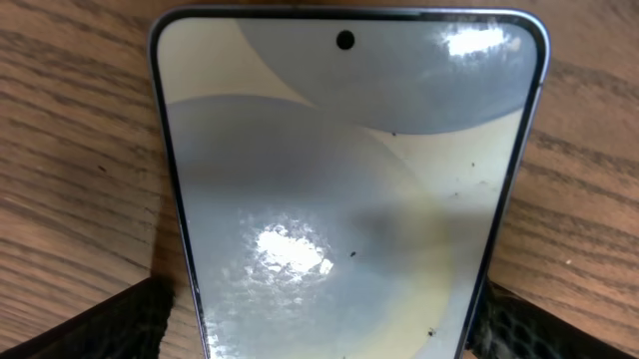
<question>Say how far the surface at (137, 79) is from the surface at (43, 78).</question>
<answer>2.2 cm.</answer>
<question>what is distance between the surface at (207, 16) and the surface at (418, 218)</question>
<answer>6.4 cm.</answer>
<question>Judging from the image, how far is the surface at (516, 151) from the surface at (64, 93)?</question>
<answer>10.5 cm.</answer>
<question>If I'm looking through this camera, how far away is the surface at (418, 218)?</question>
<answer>7.8 cm.</answer>
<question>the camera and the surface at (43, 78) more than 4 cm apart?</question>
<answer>Yes.</answer>
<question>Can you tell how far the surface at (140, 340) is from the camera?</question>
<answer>8.4 cm.</answer>
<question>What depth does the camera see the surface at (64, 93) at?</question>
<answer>7.6 cm.</answer>
